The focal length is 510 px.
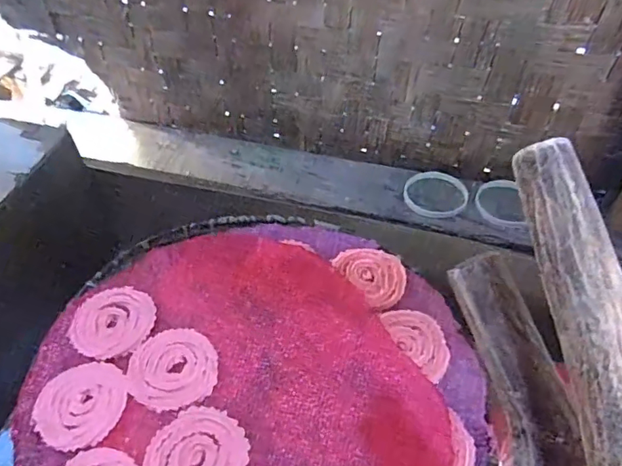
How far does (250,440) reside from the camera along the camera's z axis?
0.398 metres

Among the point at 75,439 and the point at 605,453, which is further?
the point at 75,439

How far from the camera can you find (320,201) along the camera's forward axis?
29.94 inches

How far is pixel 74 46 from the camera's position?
2.694 feet

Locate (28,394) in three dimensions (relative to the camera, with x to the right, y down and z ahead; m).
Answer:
(-0.250, 0.143, 0.429)

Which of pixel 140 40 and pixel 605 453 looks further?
pixel 140 40

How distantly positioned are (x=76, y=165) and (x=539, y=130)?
2.015ft

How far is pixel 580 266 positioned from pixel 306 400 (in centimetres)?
28.9

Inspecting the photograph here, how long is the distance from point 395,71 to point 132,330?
0.462 meters

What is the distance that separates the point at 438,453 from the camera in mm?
396

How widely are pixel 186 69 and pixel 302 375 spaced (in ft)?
1.760

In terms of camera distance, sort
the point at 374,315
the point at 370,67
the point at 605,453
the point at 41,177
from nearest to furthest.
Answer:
the point at 605,453 < the point at 374,315 < the point at 41,177 < the point at 370,67

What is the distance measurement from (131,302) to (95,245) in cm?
24.7

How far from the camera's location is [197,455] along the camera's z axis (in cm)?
39.0

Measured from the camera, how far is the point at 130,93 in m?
0.859

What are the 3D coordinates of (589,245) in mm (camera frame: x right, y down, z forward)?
(98, 5, 186)

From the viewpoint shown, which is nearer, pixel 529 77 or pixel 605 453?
pixel 605 453

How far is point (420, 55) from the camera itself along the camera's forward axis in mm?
649

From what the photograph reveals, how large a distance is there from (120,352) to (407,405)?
26.2cm

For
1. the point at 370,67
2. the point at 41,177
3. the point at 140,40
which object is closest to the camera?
the point at 41,177

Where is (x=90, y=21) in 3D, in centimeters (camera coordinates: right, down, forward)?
(-34.2, -32.5, 77.9)

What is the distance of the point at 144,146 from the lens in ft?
2.714

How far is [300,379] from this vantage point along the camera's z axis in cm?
43.7
